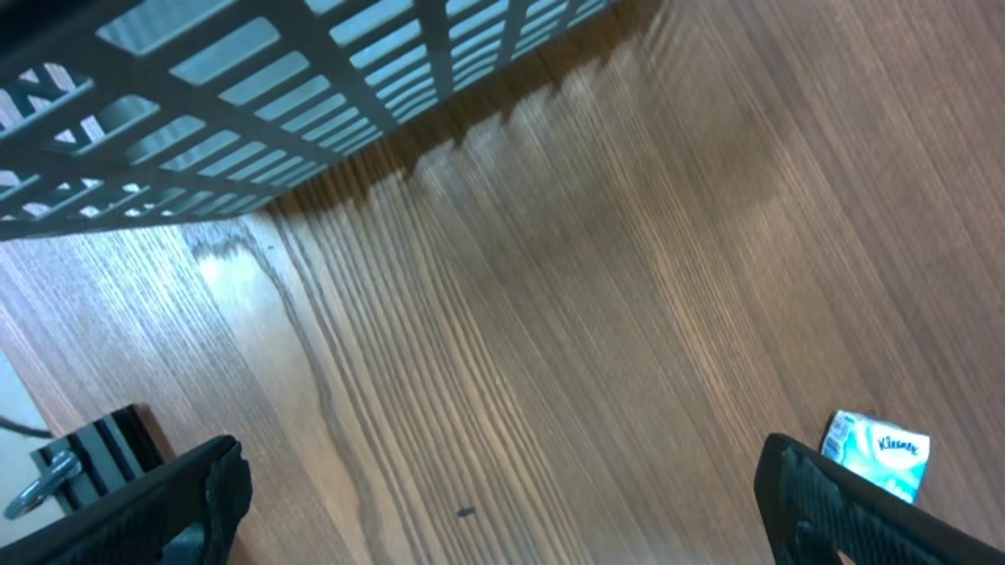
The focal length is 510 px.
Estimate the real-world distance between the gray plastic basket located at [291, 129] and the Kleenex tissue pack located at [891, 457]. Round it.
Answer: About 15 in
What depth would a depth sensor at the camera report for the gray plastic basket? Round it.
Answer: About 8 in
